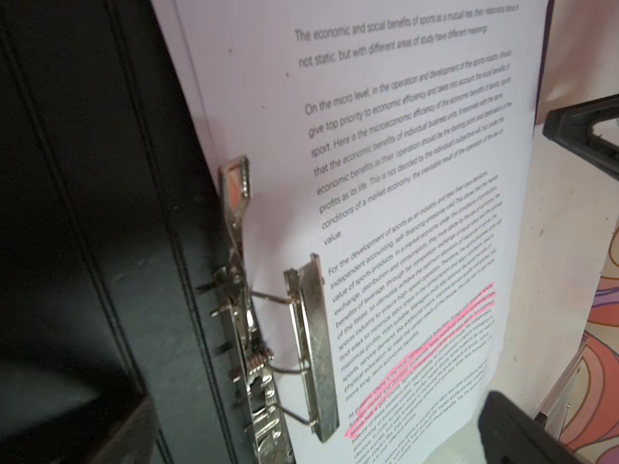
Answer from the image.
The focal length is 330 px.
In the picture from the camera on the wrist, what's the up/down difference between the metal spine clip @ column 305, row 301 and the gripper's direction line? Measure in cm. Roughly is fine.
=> up: 2 cm
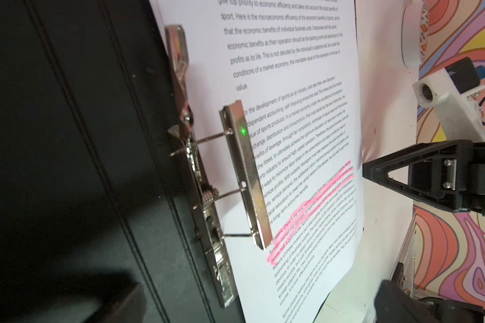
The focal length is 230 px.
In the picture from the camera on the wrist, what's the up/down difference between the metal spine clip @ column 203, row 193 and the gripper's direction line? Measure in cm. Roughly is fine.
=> up: 3 cm
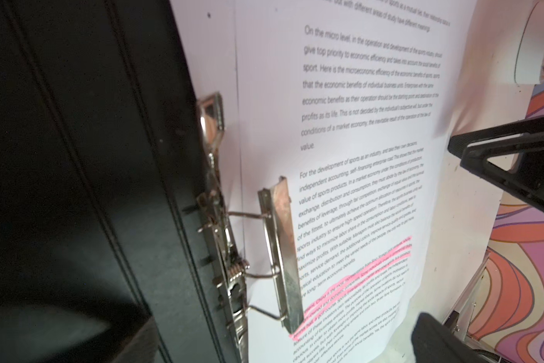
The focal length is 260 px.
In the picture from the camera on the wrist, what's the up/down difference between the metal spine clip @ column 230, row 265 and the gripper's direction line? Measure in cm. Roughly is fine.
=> up: 1 cm
